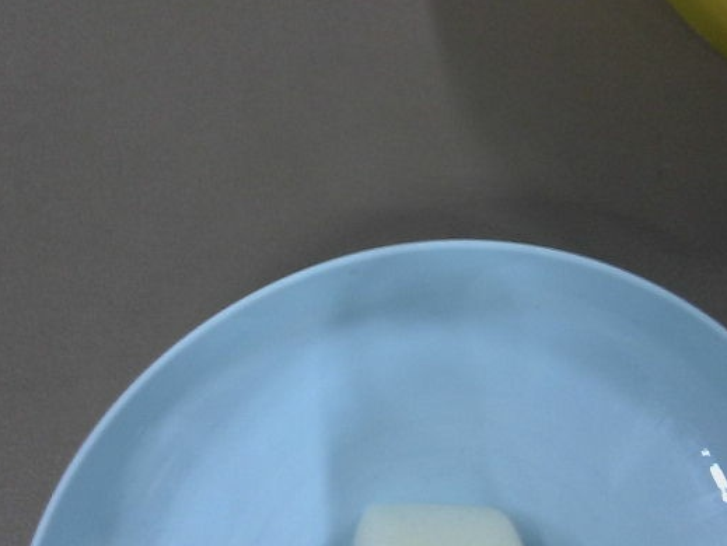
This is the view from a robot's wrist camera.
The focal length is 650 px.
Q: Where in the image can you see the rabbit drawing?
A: Not in this picture
Q: Looking at this photo, what's the depth of the spot at column 703, row 175, in mm?
A: 155
Q: Does the pale blue plate at column 439, row 340 fall at a range of less than 250 millimeters from the camera? Answer yes or no.
A: Yes
Q: How far back from the lens is the spot at column 133, row 492, in mm?
A: 146
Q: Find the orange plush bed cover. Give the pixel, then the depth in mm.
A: Not in the image
